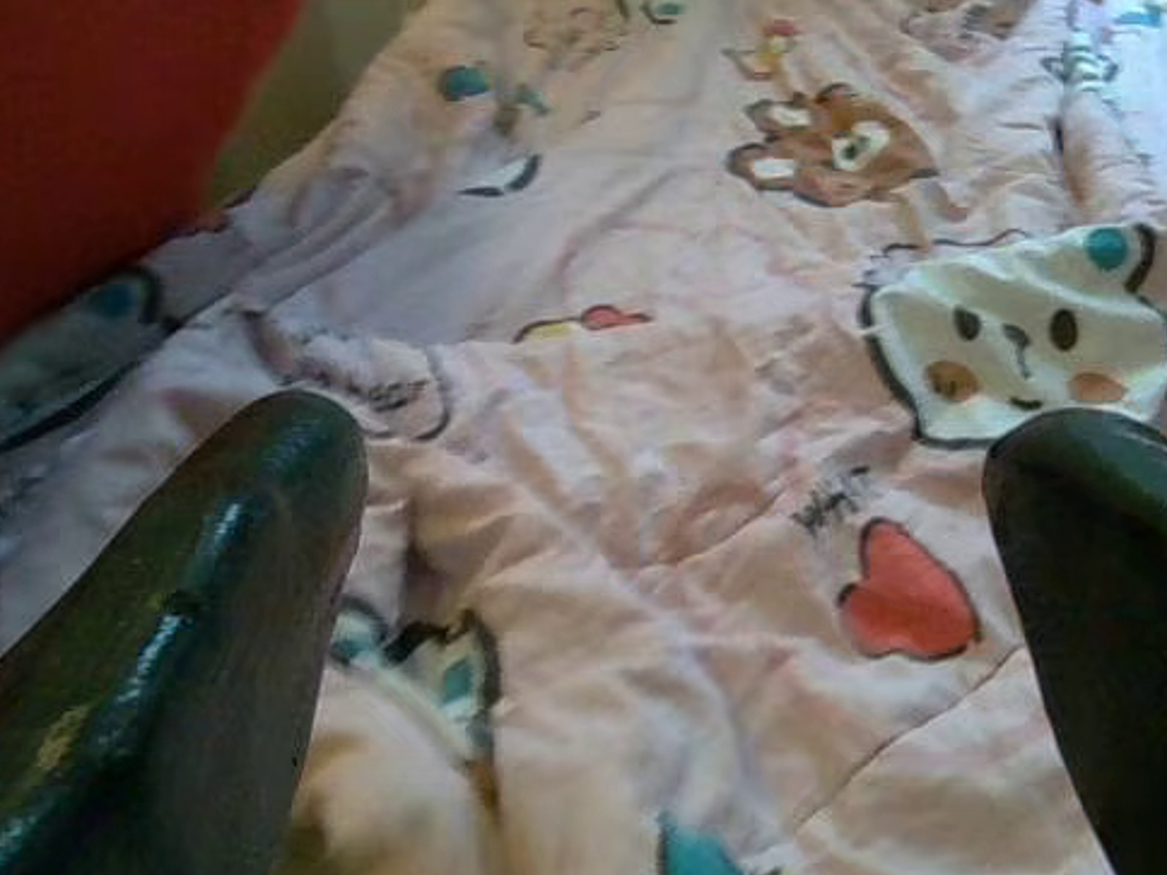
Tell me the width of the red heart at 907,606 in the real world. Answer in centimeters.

5.7 centimetres

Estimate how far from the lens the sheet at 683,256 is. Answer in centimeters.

72.7 centimetres

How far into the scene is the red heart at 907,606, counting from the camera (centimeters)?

46.7 centimetres

